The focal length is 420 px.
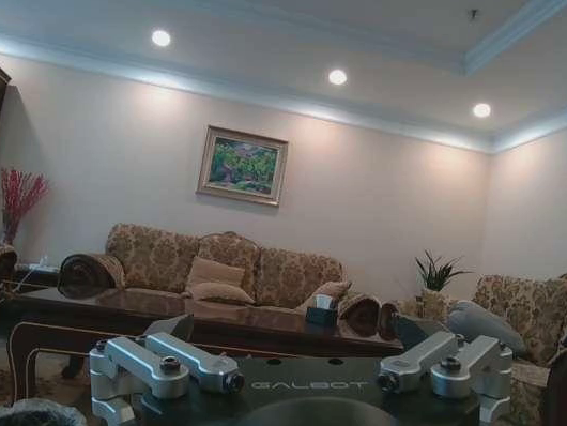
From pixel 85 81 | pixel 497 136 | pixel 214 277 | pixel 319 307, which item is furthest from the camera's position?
pixel 497 136

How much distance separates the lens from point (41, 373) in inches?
89.18

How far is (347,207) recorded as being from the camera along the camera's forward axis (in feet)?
13.829

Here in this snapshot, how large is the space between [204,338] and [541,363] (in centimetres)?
189.3

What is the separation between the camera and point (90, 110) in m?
3.866

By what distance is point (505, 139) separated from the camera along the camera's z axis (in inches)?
173.81

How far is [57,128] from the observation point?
3790 mm

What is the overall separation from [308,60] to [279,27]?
536 mm

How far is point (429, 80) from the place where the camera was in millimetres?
3671

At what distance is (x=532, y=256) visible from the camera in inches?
147.29

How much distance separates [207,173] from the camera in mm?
3991

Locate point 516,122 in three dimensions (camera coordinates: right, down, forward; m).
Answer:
(2.312, -0.898, 4.225)

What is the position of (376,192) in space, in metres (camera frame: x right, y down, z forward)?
(0.934, -0.209, 4.292)

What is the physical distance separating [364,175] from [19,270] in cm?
312.3

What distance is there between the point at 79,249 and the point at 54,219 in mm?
358

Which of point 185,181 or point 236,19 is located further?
point 185,181

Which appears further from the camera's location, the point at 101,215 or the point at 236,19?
the point at 101,215

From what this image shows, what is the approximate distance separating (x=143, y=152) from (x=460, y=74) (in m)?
2.840

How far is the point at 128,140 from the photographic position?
12.791ft

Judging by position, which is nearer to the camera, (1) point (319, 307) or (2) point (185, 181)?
(1) point (319, 307)

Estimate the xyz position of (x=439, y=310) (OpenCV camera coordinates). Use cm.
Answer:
(103.2, 65.3, 278.5)

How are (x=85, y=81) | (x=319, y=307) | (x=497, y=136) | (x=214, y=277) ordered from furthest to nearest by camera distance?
(x=497, y=136), (x=85, y=81), (x=214, y=277), (x=319, y=307)

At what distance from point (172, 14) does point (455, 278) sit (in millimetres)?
3605
